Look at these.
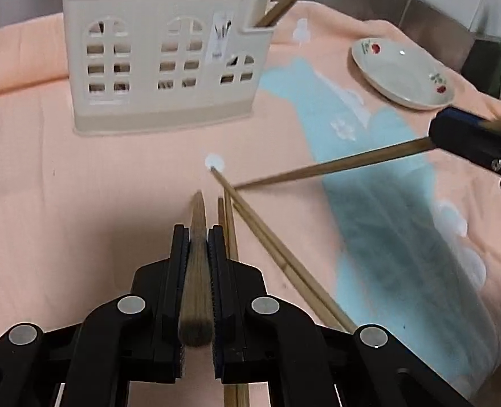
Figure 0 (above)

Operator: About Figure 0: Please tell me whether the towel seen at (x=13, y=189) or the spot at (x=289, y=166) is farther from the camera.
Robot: spot at (x=289, y=166)
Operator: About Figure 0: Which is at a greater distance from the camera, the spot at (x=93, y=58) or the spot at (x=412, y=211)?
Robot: spot at (x=412, y=211)
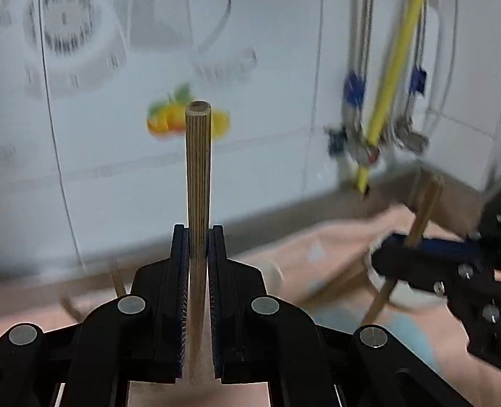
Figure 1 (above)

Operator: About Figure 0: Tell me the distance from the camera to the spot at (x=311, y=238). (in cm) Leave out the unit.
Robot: 29
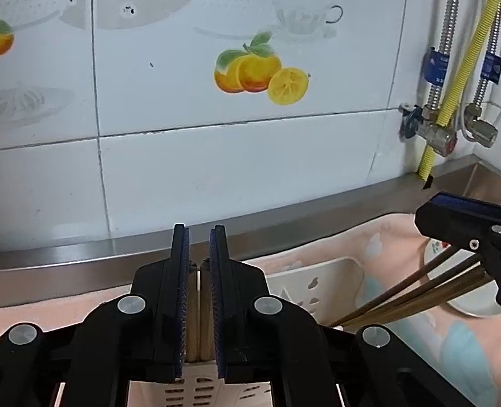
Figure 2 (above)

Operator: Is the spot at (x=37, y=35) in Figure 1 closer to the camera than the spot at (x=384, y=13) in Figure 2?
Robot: Yes.
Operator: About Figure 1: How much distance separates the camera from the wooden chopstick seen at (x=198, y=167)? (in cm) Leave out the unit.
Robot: 10
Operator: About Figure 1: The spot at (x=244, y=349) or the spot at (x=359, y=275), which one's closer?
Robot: spot at (x=244, y=349)
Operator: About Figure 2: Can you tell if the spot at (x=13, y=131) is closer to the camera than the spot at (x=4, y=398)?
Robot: No.
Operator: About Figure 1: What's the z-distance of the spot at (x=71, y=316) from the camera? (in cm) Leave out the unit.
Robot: 37
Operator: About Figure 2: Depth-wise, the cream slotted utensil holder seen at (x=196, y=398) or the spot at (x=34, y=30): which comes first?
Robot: spot at (x=34, y=30)
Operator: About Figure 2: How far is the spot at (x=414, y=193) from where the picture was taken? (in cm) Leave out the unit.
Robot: 49
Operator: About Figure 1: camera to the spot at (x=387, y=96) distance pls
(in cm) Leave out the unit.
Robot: 49
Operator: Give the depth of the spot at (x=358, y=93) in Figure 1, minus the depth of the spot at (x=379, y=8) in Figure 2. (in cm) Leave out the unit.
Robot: 13
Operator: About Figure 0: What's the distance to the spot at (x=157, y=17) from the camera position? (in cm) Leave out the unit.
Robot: 23
